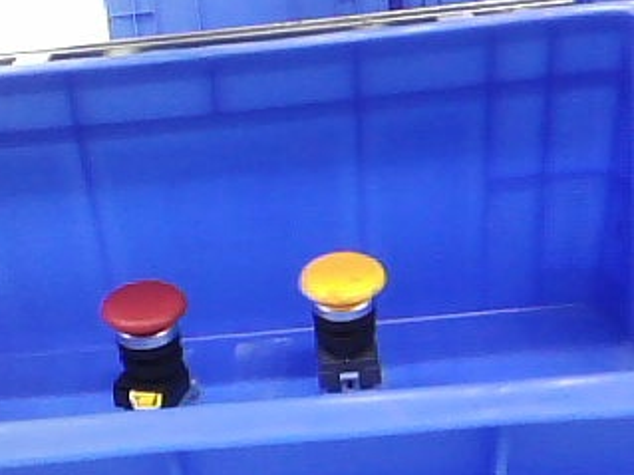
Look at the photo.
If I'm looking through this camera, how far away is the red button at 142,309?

Along the camera's viewing axis, the red button at 142,309 is 0.430 m out.

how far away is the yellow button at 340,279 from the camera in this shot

The depth of the yellow button at 340,279 is 0.431 m.

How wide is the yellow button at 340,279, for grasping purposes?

The yellow button at 340,279 measures 0.037 m across.

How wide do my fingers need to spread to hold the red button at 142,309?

The span of the red button at 142,309 from edge to edge is 0.037 m.

